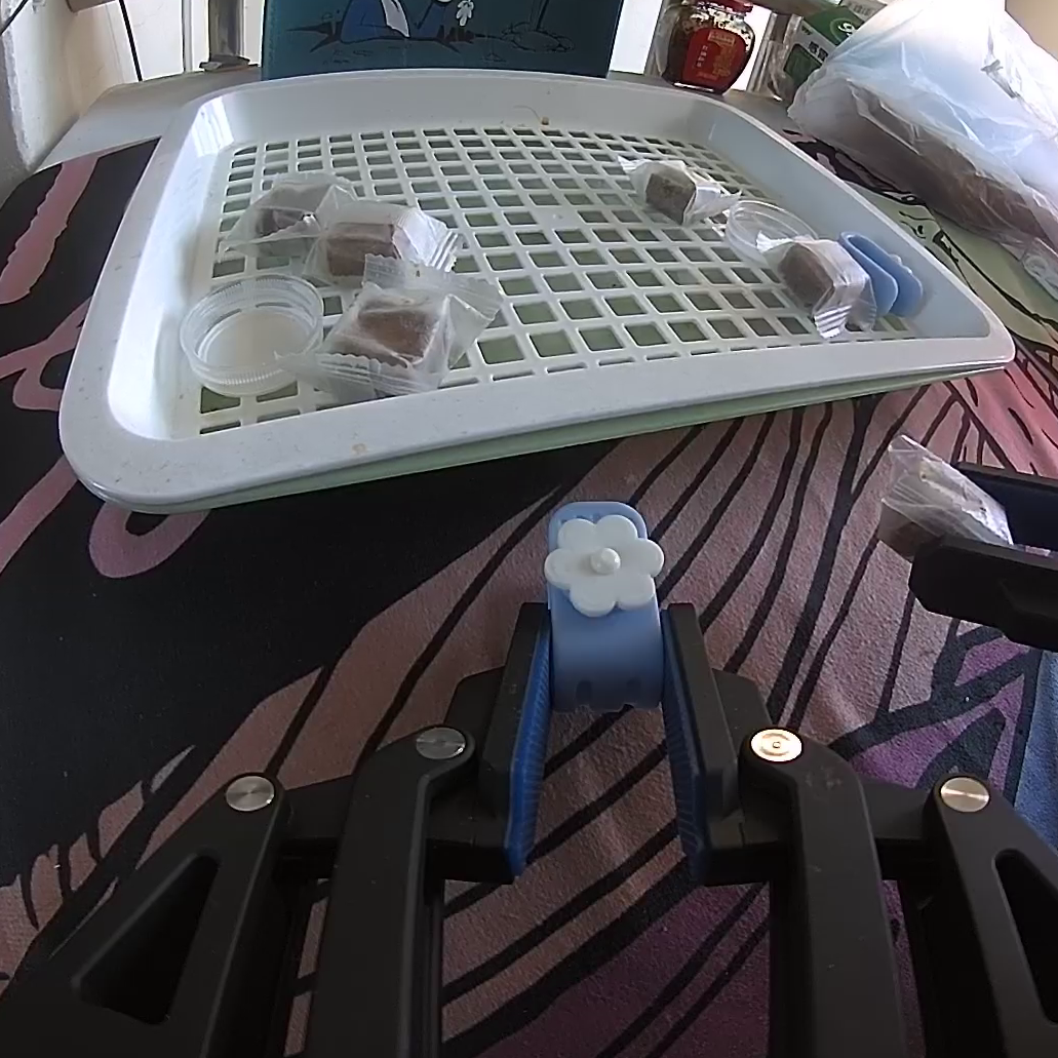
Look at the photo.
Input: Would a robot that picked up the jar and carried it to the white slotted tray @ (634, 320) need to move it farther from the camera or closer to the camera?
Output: closer
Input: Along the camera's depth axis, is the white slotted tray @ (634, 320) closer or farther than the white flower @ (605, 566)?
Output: farther
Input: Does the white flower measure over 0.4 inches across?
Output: yes
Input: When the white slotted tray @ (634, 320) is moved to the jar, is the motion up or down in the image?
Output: up
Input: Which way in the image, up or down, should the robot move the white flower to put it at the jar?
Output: up
